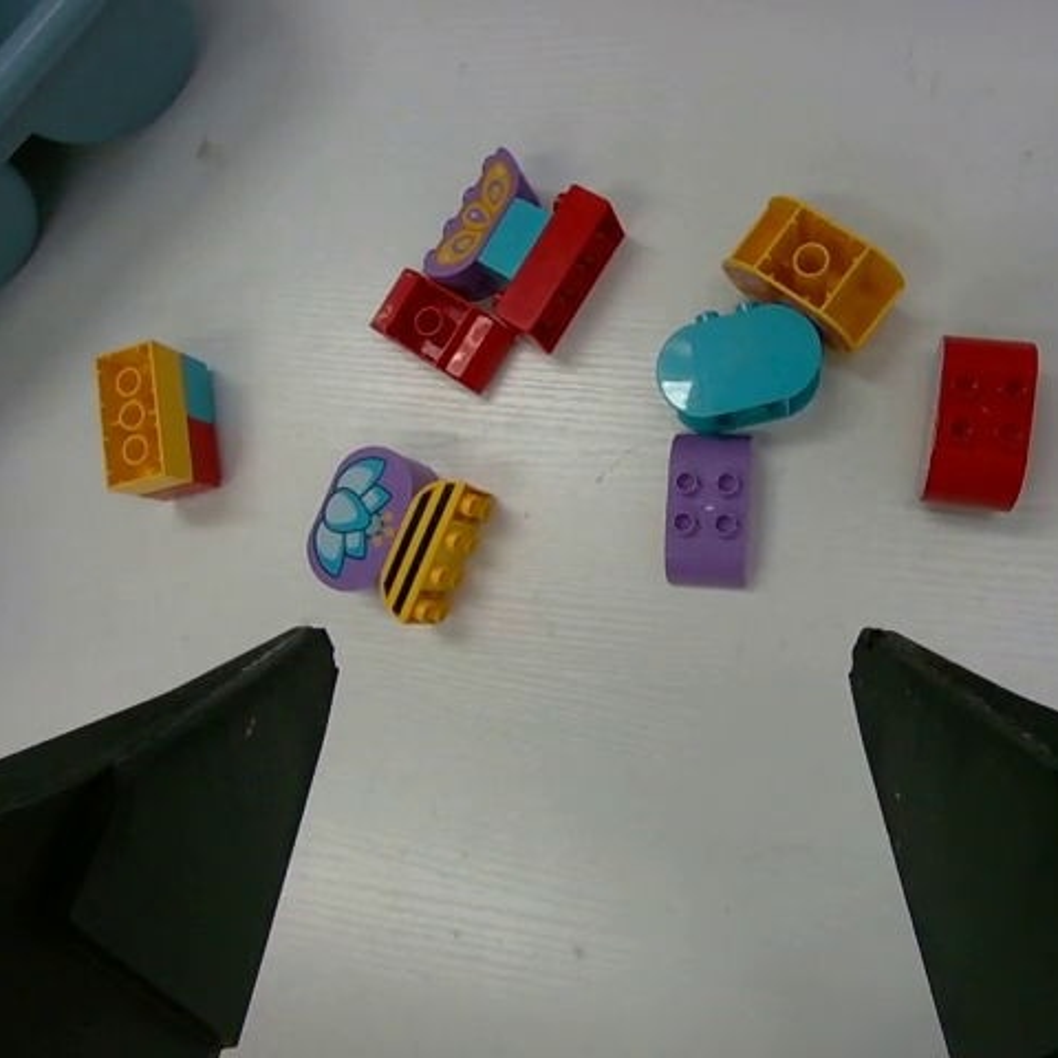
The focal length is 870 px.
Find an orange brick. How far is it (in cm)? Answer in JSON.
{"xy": [816, 270], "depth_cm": 32.9}
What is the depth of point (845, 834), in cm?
33.2
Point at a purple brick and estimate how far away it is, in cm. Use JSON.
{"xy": [710, 508], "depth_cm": 33.8}
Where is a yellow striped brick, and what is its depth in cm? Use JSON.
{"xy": [435, 552], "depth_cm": 35.3}
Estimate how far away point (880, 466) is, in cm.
34.4
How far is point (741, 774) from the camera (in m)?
0.34
